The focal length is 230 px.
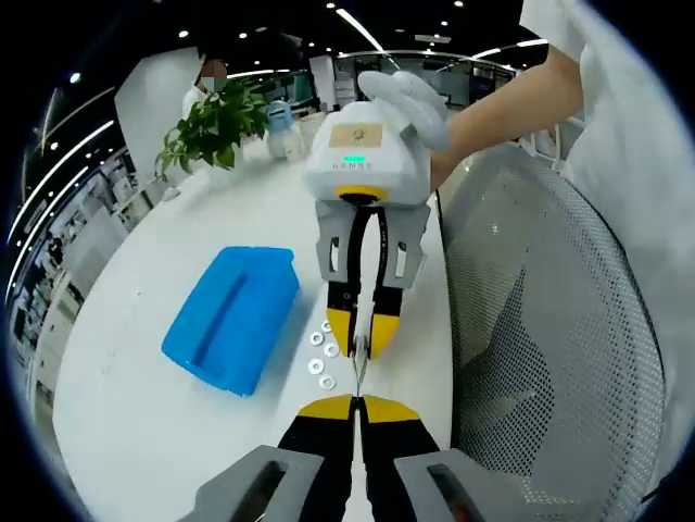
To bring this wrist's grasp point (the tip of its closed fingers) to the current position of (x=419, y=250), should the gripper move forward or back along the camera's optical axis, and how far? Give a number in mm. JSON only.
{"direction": "forward", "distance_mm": 44}

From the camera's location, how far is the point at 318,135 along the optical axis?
0.098 meters

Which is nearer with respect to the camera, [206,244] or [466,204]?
[466,204]

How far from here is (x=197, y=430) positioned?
0.171 m

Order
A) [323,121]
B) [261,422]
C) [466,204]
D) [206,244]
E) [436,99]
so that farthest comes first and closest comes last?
[323,121]
[206,244]
[466,204]
[261,422]
[436,99]

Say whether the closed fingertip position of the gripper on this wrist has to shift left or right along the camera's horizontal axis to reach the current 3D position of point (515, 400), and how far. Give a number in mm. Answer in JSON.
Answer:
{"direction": "right", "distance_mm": 120}

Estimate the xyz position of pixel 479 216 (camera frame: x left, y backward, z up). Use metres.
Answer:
(-0.159, -0.265, 0.087)

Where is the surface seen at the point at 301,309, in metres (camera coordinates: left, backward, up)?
(0.069, -0.265, -0.032)

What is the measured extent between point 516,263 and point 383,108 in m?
0.191

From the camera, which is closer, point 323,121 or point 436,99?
point 436,99

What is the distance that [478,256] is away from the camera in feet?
0.834

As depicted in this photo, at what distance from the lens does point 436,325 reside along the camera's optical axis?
232 millimetres

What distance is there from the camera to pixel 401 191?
110mm

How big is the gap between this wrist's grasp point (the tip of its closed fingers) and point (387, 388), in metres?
0.093

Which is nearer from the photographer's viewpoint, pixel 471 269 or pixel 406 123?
pixel 406 123

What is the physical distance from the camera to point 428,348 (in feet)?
0.713

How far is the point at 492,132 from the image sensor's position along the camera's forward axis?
0.533 feet

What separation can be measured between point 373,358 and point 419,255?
95mm

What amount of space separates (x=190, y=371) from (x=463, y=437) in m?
0.267

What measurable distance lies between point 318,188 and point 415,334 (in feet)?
0.585

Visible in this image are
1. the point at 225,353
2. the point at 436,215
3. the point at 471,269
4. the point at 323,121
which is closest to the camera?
the point at 225,353

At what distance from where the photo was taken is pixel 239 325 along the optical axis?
25.5cm

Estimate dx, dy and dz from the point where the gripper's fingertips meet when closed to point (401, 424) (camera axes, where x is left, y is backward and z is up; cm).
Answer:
(-1.3, 4.0, 0.4)

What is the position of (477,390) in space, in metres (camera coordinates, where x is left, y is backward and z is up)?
(-0.111, -0.177, -0.101)

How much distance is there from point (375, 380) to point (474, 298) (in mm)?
143

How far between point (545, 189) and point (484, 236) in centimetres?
10.2

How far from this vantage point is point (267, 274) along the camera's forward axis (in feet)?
0.976
